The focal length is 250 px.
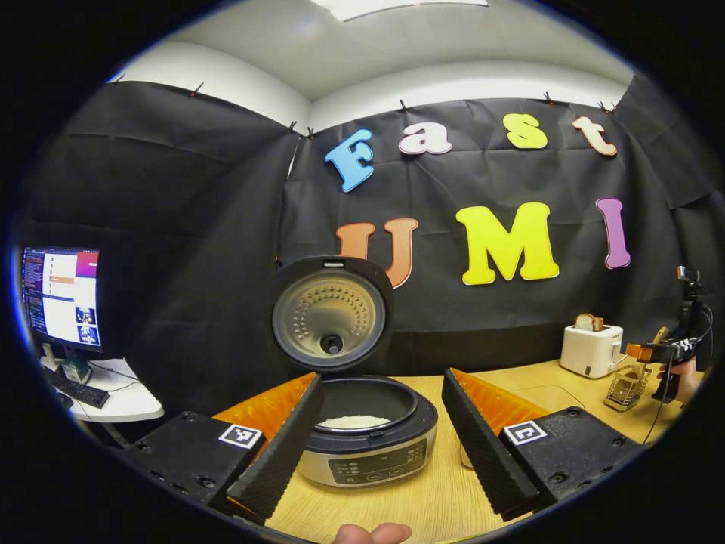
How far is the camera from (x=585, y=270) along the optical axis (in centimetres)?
53.2

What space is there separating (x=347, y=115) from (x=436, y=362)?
1.762m

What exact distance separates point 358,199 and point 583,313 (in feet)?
3.177

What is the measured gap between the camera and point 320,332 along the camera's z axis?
404 millimetres

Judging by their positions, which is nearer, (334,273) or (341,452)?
(341,452)

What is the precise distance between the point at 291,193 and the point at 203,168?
452 mm

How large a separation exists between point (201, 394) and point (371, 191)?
1.148m

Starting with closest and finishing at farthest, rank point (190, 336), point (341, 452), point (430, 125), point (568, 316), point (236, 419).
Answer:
point (236, 419)
point (341, 452)
point (568, 316)
point (190, 336)
point (430, 125)

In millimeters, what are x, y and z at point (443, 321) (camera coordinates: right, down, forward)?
(264, 186, 737)

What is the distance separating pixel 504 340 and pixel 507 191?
58.3 centimetres

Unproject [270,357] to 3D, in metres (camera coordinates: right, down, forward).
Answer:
(-0.394, 0.405, 0.899)

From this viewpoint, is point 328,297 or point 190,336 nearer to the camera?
point 328,297

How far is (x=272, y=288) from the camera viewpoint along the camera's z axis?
341 millimetres

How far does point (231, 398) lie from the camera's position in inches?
28.45

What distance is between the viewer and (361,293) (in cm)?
40.8

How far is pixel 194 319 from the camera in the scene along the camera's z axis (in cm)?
70.6

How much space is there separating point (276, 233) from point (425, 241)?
645 mm

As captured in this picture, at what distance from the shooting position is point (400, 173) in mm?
883

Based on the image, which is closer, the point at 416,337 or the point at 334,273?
the point at 334,273

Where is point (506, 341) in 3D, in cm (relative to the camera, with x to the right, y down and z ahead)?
(46.9, 26.1, 65.5)

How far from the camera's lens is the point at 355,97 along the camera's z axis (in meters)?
1.376

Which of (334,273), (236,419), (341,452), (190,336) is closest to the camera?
(236,419)

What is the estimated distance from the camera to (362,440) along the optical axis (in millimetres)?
206
